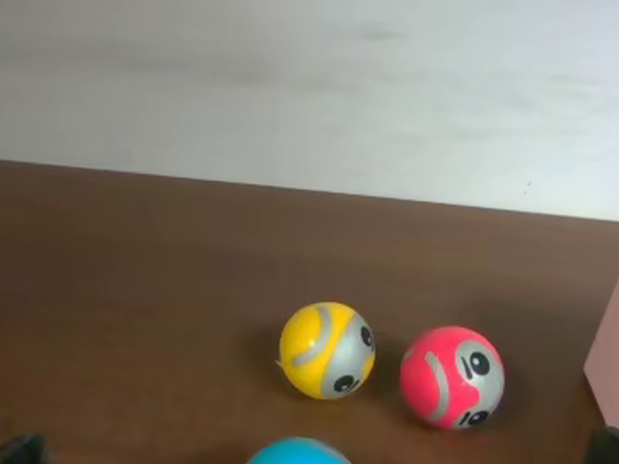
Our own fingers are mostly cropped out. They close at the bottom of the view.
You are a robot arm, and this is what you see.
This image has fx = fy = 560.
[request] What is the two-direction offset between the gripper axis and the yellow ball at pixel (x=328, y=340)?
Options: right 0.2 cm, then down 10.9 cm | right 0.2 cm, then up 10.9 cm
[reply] right 0.2 cm, then down 10.9 cm
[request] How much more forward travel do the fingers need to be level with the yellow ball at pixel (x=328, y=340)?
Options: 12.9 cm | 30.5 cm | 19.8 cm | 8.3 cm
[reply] 19.8 cm
